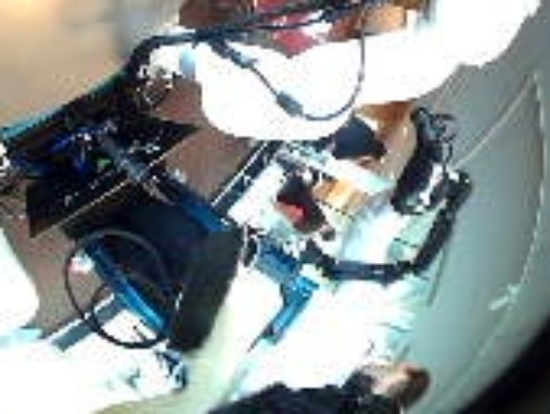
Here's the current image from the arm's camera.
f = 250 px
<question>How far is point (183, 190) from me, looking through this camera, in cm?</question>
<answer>Looks like 81.3 centimetres.</answer>
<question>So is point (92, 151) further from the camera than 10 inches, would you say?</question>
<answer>yep</answer>
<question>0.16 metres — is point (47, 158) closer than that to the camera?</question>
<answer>nope</answer>
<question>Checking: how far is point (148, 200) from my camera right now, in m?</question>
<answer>Approximately 0.825 metres.</answer>
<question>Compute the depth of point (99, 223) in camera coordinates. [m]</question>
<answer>The depth is 0.709 metres.</answer>
